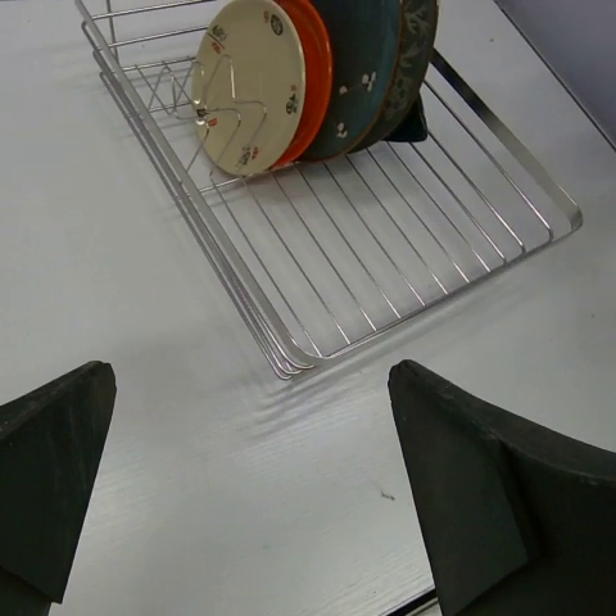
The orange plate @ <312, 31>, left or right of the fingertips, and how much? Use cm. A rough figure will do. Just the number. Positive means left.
-4

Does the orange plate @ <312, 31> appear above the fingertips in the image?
yes

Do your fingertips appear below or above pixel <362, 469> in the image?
above

